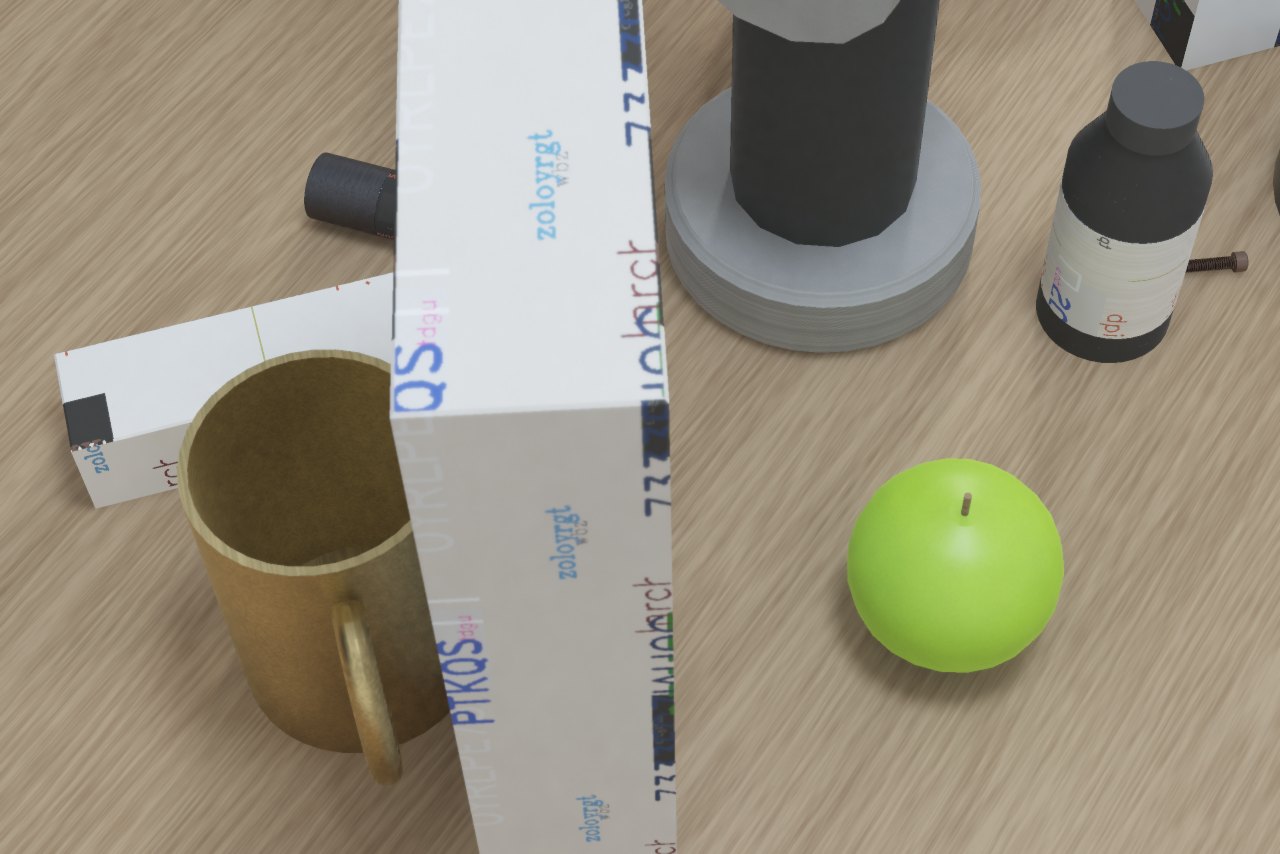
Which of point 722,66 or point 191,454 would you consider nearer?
point 191,454

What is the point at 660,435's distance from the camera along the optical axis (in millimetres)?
430

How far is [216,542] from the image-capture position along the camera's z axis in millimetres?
621

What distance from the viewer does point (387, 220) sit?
0.812 metres

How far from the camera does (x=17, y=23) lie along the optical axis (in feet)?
2.952

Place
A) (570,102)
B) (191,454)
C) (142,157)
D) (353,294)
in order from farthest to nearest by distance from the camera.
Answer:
(142,157), (353,294), (191,454), (570,102)

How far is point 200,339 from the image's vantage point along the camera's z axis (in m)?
0.758

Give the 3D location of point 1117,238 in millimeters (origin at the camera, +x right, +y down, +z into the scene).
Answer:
(162, -64, 734)

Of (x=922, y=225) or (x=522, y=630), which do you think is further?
(x=922, y=225)

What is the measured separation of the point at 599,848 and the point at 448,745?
12.5 cm

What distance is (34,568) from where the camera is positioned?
75.1 cm

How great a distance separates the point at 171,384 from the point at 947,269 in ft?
0.913

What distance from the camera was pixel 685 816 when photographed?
0.694m

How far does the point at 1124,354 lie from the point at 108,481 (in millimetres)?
365

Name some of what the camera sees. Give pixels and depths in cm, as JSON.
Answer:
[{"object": "bottle", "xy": [1126, 217], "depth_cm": 72.5}, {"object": "mug", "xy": [310, 503], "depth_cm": 72.0}]

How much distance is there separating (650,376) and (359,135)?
46.4 cm

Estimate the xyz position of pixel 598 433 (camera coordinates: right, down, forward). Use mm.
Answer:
(-8, 1, 428)

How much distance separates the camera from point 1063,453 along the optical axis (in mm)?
769
